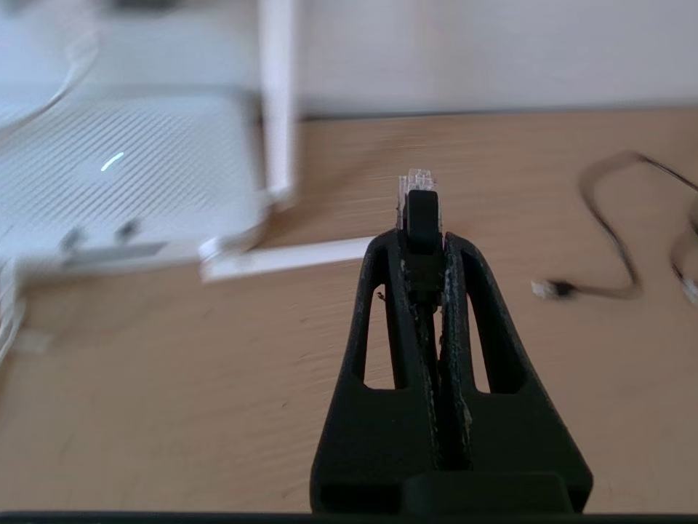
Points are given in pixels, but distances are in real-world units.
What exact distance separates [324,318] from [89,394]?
156 millimetres

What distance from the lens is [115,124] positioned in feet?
1.160

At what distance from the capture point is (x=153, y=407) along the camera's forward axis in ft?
1.008

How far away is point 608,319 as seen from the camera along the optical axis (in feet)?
1.249

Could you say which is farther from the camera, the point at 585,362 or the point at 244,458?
the point at 585,362

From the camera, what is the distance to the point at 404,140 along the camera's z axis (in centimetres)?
43.7

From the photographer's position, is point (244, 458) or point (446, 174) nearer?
point (244, 458)

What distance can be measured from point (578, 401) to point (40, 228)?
0.391m

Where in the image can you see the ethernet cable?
(562, 290)

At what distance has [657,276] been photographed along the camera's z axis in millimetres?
409

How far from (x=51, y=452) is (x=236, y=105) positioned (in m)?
0.264

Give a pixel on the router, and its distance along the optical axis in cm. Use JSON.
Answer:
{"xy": [89, 175], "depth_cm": 33.6}

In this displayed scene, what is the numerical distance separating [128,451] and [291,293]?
14.2 centimetres

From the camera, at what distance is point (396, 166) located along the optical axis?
1.381 feet

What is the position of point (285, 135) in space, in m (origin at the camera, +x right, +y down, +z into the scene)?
(-0.040, -0.081, 0.307)

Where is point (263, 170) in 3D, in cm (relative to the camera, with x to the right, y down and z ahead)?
(-6.3, -6.8, 35.9)

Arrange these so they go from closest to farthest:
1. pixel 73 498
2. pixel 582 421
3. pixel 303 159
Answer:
pixel 73 498
pixel 582 421
pixel 303 159

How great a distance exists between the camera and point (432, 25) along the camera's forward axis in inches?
14.26

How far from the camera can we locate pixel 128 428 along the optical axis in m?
0.300
